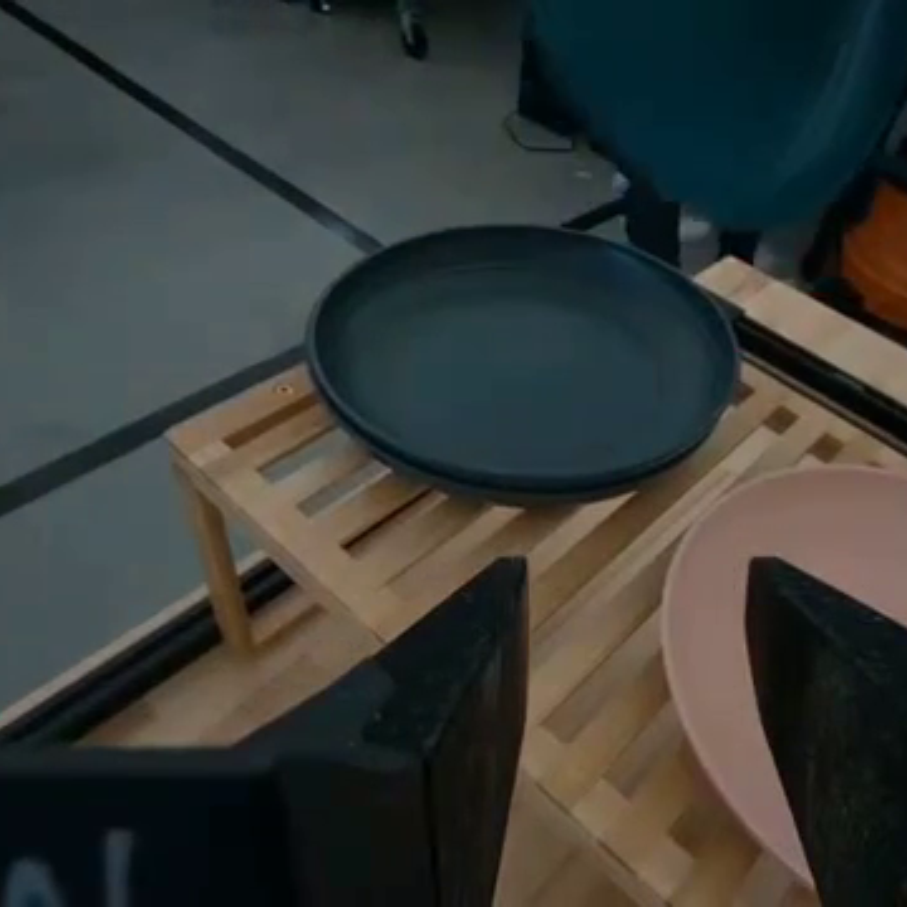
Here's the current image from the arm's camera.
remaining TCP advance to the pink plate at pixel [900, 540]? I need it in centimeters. 21.3
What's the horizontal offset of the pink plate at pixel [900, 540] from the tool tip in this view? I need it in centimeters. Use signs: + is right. 12.4
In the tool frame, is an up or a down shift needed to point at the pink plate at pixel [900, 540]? down
